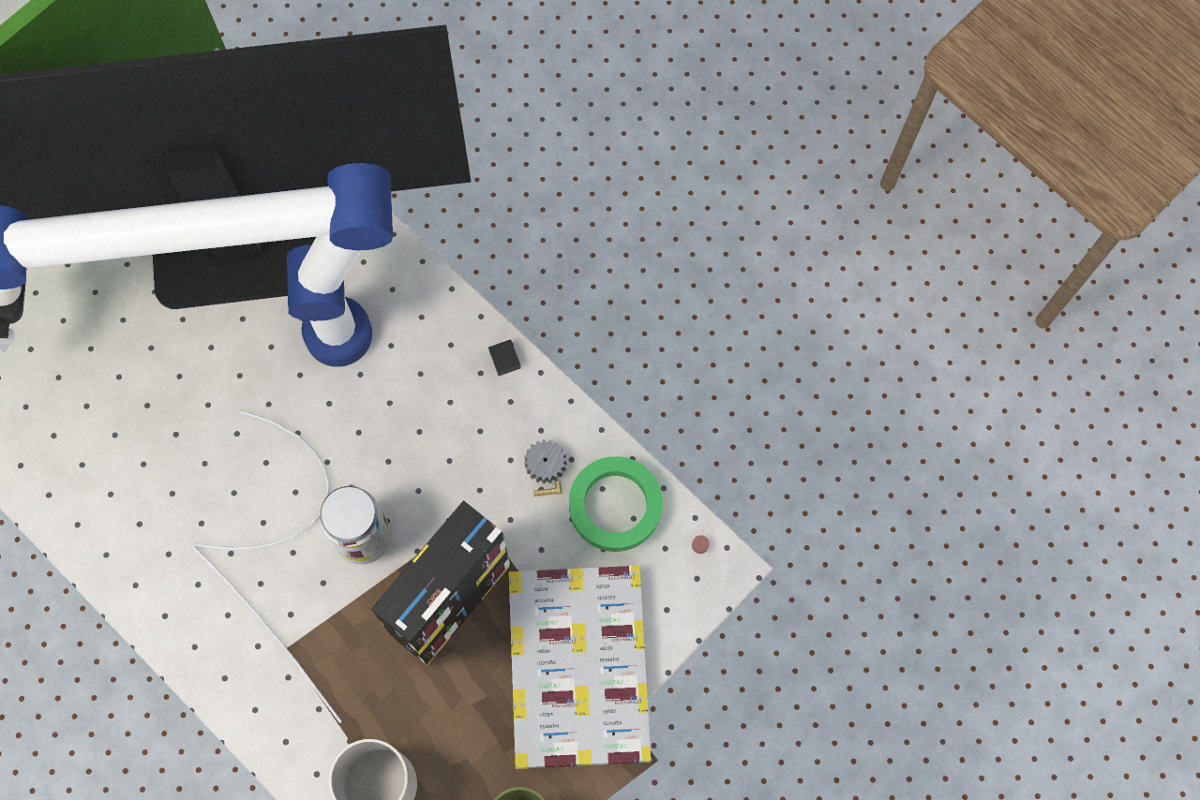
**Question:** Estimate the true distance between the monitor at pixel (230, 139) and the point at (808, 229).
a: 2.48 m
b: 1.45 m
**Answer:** b

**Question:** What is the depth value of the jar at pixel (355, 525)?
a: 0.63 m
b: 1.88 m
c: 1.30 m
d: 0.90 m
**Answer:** b

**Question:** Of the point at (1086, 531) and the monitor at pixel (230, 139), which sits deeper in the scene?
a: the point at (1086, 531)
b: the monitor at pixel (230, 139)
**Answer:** a

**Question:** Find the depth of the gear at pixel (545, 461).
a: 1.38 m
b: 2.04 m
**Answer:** b

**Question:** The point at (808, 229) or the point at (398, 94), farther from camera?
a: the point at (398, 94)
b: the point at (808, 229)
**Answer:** b

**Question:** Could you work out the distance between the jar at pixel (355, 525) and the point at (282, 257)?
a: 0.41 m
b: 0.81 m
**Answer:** a

